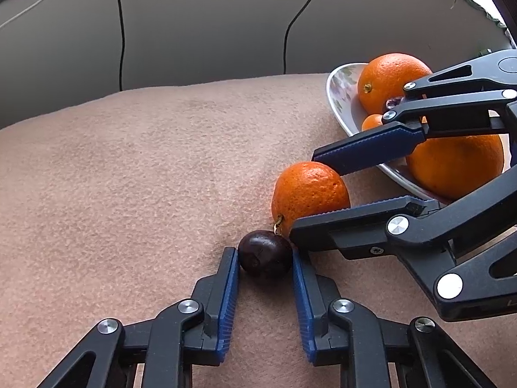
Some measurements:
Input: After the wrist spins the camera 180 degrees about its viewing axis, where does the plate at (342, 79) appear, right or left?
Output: Left
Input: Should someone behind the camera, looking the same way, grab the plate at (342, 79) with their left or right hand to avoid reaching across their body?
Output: Right
